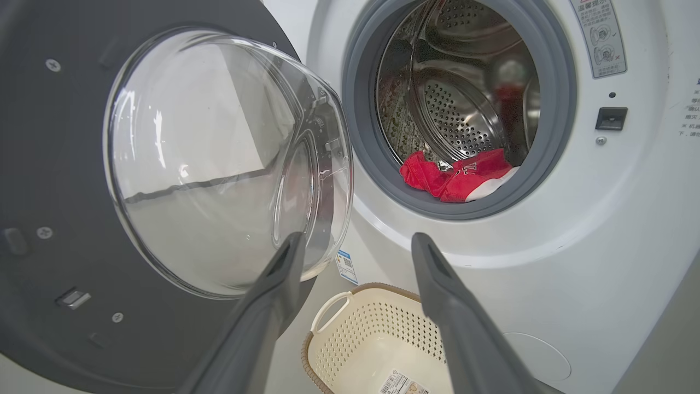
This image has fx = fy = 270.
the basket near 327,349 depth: 48 cm
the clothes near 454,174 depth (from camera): 42 cm
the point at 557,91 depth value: 24 cm
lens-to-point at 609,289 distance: 27 cm
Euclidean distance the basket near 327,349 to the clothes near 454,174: 38 cm
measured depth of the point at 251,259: 25 cm
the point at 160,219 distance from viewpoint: 18 cm
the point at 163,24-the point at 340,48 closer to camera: The point at 163,24
